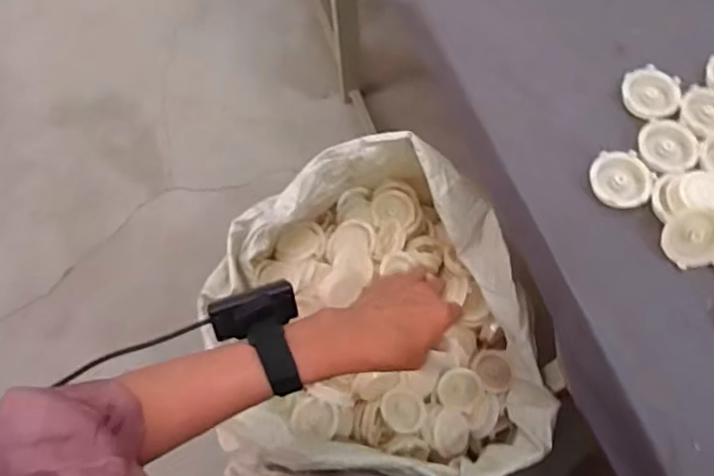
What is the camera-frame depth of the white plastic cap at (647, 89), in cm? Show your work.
Opposite edges: (620, 92), (682, 92)
Actual size parallel to the image plane: about 6.4 cm
Apparent size = 682 - 620 = 62 px
Focal length: about 580 px
Depth = focal length * actual size / apparent size = 580 * 6.4 / 62 = 59.9 cm
